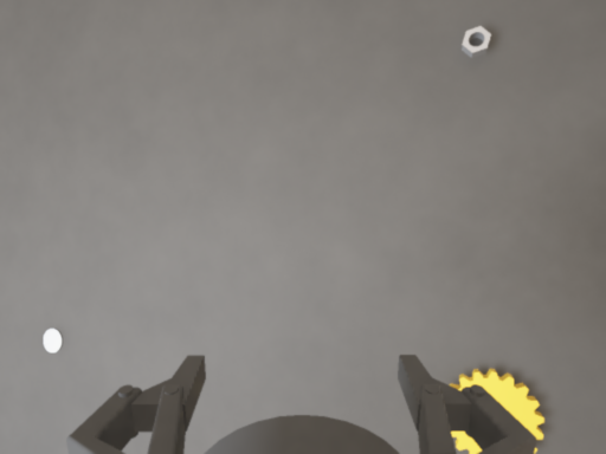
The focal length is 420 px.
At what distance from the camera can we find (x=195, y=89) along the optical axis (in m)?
0.358

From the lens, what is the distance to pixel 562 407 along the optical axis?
0.261 m

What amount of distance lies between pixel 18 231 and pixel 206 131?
0.229 m

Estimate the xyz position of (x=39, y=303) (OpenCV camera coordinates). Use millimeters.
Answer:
(-255, 74, 402)

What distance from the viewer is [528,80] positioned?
27.6cm

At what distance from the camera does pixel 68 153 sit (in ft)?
1.313

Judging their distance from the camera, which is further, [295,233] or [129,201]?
[129,201]

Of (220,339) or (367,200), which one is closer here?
(367,200)

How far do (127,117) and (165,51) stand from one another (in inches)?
2.70

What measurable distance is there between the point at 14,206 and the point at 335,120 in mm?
337

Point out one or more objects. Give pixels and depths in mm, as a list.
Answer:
- coin [52,339]: 392 mm
- nut [472,34]: 283 mm

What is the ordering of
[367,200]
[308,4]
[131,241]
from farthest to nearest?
[131,241]
[308,4]
[367,200]

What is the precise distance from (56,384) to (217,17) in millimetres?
366

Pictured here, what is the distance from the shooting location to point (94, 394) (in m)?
0.376

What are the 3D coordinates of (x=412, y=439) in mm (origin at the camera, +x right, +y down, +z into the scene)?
(76, 147, 288)

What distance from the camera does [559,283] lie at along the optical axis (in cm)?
26.5

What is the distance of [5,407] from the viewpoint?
410 millimetres

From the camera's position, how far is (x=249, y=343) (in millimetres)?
331
